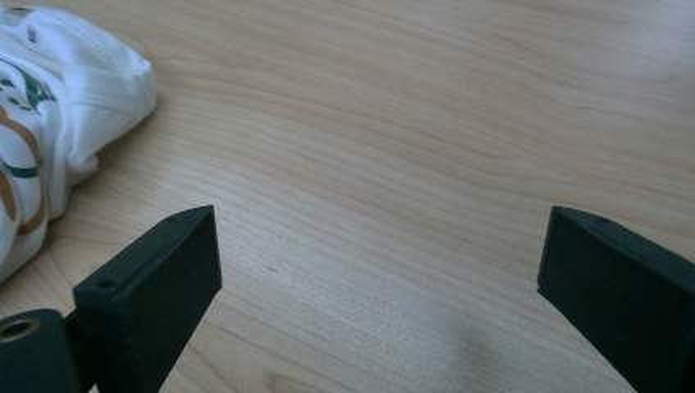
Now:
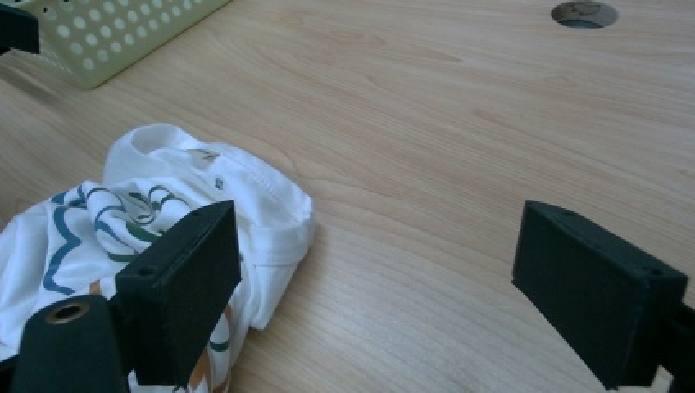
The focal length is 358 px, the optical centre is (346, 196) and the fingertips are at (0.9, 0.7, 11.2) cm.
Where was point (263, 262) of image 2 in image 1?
[76, 99]
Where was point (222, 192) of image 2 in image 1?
[35, 43]
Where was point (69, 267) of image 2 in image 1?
out of view
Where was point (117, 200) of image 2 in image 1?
out of view
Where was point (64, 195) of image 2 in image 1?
out of view
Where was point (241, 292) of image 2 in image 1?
[49, 124]
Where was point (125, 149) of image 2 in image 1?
out of view
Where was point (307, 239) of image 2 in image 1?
[141, 96]
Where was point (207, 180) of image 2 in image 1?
[19, 35]
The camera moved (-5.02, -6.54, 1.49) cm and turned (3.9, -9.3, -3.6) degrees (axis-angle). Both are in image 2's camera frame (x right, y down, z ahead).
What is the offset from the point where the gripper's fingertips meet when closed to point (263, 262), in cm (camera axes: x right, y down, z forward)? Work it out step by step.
Match in image 1: (76, 99)
Lens distortion: small
With the camera's turn undone = (76, 99) rotated by (-3.9, 9.3, 3.6) degrees = (166, 120)
Disparity in y = 120 - 262 = -142 px
Pixels from centre = 120 - 196 = -76 px
Depth = (focal length * move down - pixels from centre * move ahead) / disparity = (358 * (-6.54) - (-76) * 1.49) / (-142) = (-2341.32 - (-113.24)) / (-142) = -2228.08 / (-142) = 15.7 cm
Right of the camera = (x - centre x) * depth / focal length = (263 - 346) * 15.7 / 358 = -3.6 cm
Down from the camera = (y - centre y) * depth / focal length = (262 - 196) * 15.7 / 358 = 2.9 cm
From the fingertips = (right, down, depth) - fingertips = (-3.6, 2.9, 15.7) - (0.9, 0.7, 11.2) = (-4.5, 2.2, 4.5) cm
Between the fingers? no
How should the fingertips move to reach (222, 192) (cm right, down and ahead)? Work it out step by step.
Match in image 1: (35, 43)
Lens distortion: small
With the camera's turn undone = (35, 43) rotated by (-3.9, 9.3, 3.6) degrees = (139, 71)
Disparity in y = 71 - 192 = -121 px
Pixels from centre = 71 - 196 = -125 px
Depth = (focal length * move down - pixels from centre * move ahead) / disparity = (358 * (-6.54) - (-125) * 1.49) / (-121) = (-2341.32 - (-186.25)) / (-121) = -2155.07 / (-121) = 17.8 cm
Right of the camera = (x - centre x) * depth / focal length = (222 - 346) * 17.8 / 358 = -6.2 cm
Down from the camera = (y - centre y) * depth / focal length = (192 - 196) * 17.8 / 358 = -0.2 cm
From the fingertips = (right, down, depth) - fingertips = (-6.2, -0.2, 17.8) - (0.9, 0.7, 11.2) = (-7.1, -0.9, 6.6) cm
Between the fingers? no
